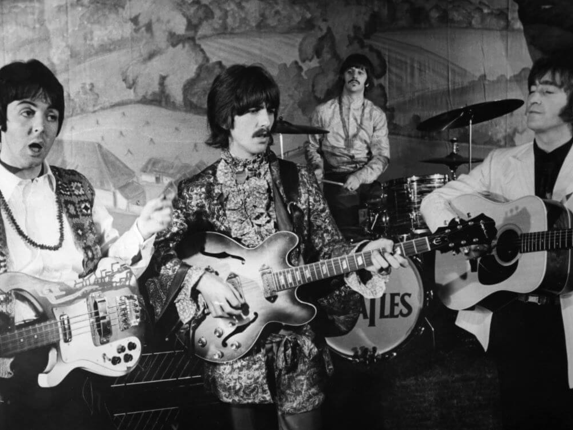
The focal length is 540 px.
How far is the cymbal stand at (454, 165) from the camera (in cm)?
306.2
